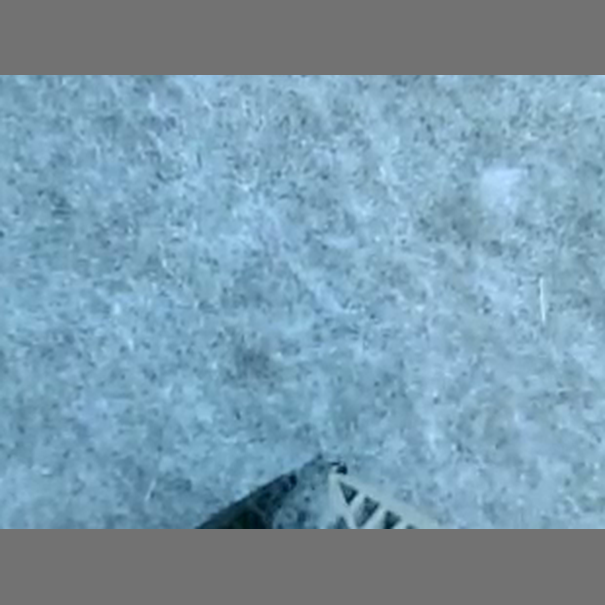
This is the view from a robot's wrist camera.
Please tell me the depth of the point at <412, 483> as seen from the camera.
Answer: 12.9 centimeters
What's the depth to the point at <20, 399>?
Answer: 13.0 centimeters
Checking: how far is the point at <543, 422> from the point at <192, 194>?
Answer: 6.3 centimeters
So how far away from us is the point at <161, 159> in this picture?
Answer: 13.6 centimeters
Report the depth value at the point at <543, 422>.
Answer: 13.0 centimeters
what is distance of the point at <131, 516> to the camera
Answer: 12.8 centimeters
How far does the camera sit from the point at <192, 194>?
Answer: 13.5 centimeters
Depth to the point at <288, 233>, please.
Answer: 13.4 centimeters
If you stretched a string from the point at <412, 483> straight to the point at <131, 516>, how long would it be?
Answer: 4.1 centimeters
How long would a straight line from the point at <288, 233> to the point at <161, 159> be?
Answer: 2.2 centimeters
